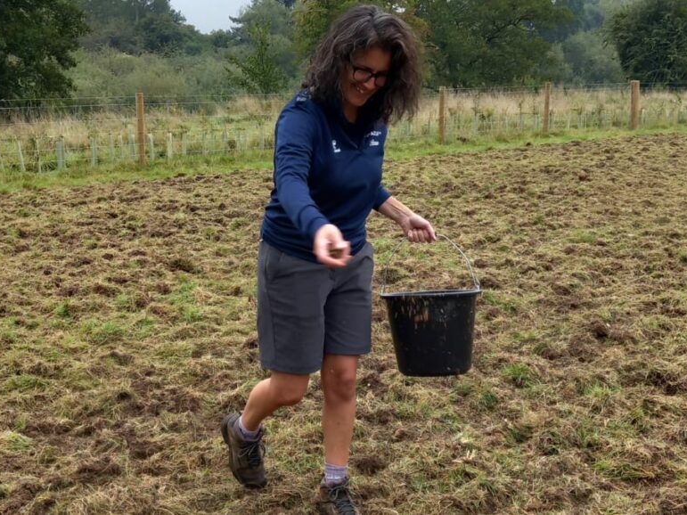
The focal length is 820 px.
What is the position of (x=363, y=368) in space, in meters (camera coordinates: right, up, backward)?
(0.11, -0.59, -4.38)

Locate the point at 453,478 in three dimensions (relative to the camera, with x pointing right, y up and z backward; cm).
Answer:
(42, -86, -318)

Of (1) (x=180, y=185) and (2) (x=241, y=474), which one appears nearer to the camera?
(2) (x=241, y=474)

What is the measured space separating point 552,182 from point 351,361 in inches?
329

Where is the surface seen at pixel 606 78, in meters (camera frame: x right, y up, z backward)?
(19.86, 13.51, -62.61)

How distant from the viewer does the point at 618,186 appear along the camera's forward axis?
1003 centimetres

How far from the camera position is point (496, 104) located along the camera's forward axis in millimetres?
19357

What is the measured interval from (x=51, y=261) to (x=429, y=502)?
4683 millimetres

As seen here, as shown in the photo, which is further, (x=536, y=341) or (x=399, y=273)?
(x=399, y=273)

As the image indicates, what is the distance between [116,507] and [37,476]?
44cm

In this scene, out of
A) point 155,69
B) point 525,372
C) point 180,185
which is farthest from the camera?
point 155,69

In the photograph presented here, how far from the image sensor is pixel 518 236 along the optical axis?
24.8 ft

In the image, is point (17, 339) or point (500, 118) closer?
point (17, 339)

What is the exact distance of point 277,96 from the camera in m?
19.6

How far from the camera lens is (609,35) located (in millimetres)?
39523

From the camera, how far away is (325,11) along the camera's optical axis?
95.0ft

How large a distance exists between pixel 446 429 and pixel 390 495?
64 cm

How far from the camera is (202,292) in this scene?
19.0 ft

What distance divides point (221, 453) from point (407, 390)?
1025 millimetres

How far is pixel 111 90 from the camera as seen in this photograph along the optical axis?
3403 centimetres

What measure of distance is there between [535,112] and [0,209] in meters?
12.8

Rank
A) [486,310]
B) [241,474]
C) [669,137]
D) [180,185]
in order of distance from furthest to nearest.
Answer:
[669,137] > [180,185] > [486,310] > [241,474]

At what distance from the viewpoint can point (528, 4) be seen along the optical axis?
132 ft
